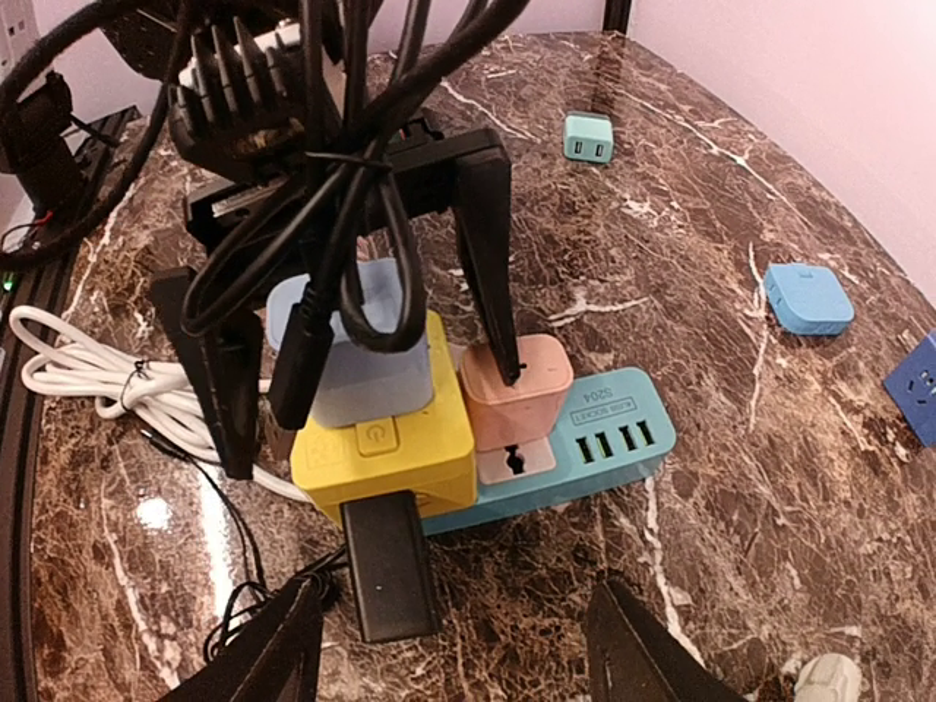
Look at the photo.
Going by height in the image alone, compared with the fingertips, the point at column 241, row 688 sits lower.
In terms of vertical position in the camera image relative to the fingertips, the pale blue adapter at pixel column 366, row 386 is further up.
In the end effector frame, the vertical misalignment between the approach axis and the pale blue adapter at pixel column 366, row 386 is 1.7 cm up.
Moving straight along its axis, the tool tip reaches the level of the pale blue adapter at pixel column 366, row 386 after 6.2 cm.
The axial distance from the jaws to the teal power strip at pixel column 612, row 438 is 11.9 cm.
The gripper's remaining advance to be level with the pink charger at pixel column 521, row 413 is 10.1 cm.
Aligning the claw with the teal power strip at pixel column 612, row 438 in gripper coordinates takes 7.1 cm right and 4.2 cm down.
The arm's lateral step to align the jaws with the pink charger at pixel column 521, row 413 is 2.5 cm right.
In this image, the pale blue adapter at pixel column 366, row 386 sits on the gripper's left.
